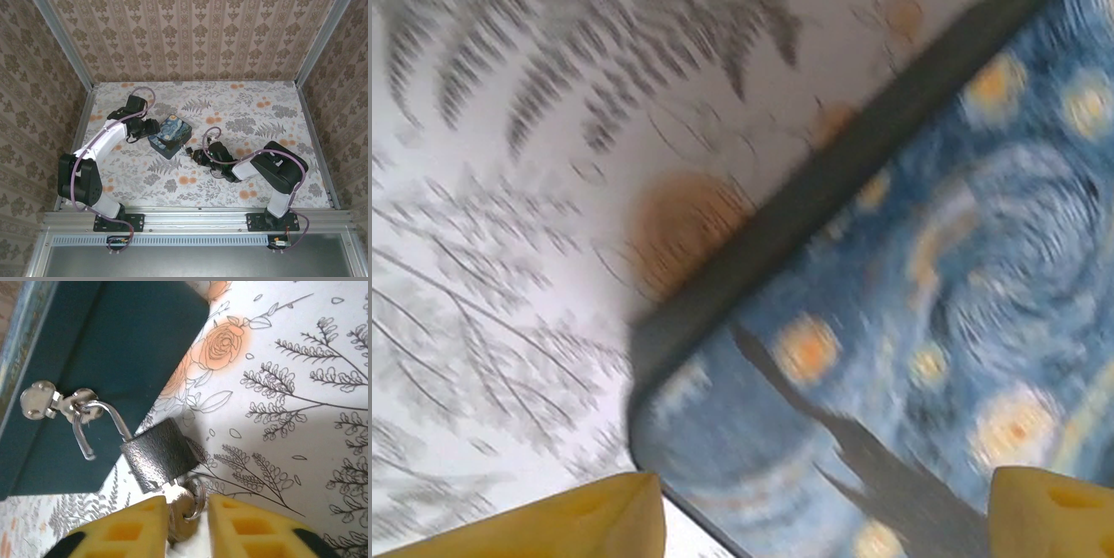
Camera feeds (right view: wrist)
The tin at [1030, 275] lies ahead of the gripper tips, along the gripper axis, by 0.062 metres.
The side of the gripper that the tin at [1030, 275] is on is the right.
